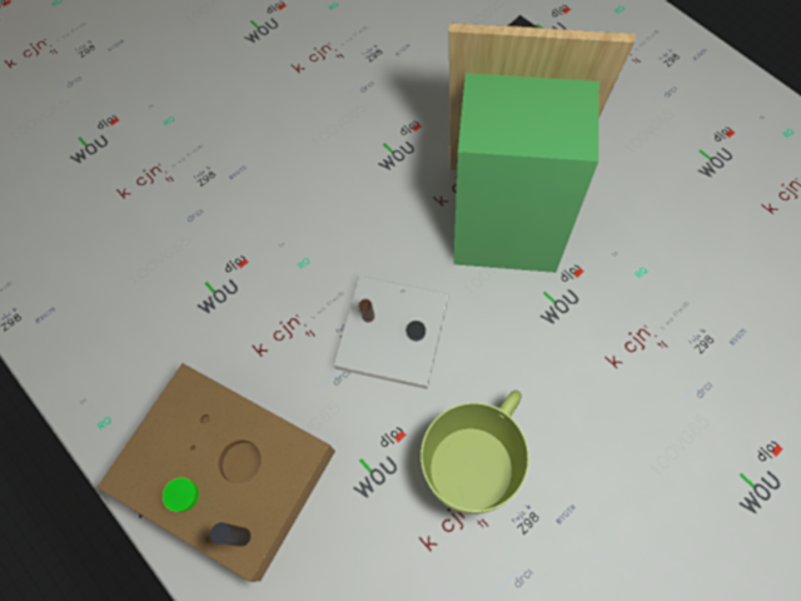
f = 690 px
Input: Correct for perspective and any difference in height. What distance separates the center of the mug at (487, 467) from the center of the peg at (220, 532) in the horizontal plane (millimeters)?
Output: 192
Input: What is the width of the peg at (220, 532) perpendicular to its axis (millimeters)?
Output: 15
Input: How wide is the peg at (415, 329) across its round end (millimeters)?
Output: 18
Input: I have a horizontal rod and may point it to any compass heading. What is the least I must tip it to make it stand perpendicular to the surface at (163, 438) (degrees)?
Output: 90
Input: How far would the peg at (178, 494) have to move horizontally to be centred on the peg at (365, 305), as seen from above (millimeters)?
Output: 216
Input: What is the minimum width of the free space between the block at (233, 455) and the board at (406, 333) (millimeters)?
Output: 64
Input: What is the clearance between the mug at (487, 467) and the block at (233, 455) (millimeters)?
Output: 80
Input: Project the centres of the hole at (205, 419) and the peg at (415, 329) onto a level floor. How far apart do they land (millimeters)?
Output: 196
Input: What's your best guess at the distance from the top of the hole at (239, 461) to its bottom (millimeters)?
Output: 13
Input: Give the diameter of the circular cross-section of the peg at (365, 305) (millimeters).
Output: 12
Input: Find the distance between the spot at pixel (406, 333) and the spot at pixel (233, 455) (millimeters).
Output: 182
